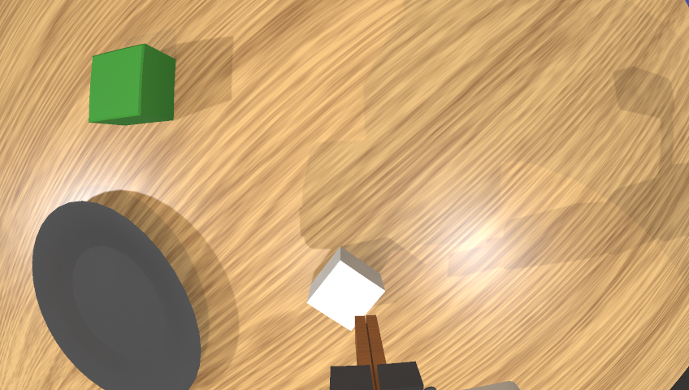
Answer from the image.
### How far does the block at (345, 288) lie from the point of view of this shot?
0.19 m.

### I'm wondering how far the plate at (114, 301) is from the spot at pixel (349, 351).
0.20 m.

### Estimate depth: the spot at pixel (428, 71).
0.21 m.

